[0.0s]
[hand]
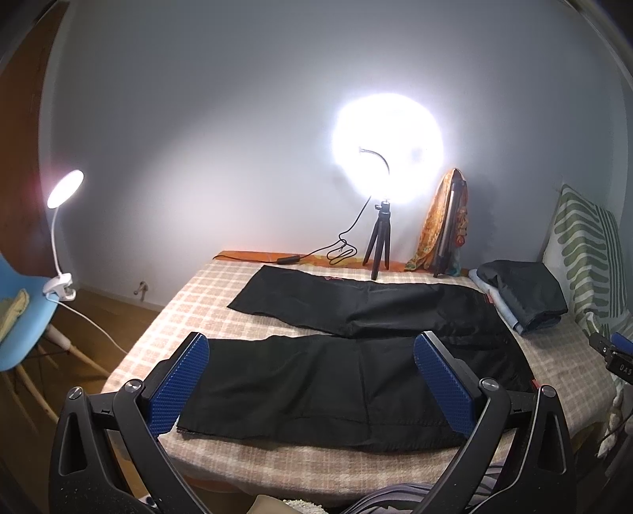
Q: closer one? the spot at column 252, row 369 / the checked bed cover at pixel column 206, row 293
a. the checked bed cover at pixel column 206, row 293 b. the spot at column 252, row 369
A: b
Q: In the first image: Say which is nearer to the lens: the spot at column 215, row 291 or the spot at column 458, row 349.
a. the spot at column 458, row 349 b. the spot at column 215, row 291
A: a
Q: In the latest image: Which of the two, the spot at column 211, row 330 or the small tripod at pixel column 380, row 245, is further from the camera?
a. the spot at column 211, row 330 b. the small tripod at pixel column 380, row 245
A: b
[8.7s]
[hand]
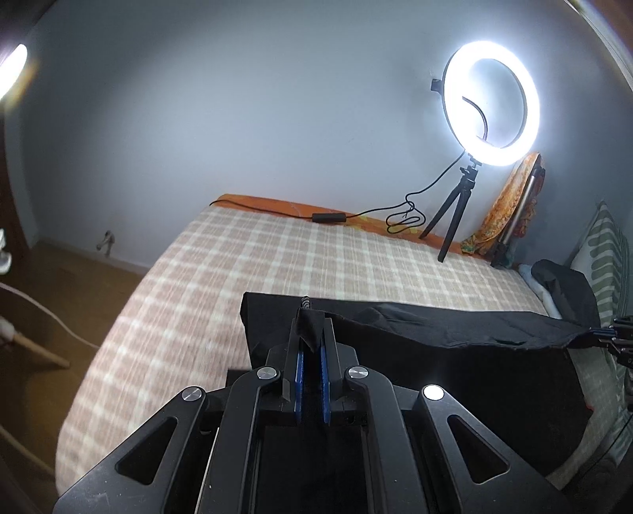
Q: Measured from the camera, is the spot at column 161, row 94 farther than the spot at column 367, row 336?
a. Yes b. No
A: a
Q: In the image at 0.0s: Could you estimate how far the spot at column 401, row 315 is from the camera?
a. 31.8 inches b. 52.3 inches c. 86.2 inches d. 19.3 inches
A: d
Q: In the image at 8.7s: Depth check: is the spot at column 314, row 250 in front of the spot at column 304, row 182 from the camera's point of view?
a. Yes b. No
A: a
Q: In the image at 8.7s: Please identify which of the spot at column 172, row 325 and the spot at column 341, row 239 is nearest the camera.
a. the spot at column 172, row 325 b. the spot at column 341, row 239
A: a
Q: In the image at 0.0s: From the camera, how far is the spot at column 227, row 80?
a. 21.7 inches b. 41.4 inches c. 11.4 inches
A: a
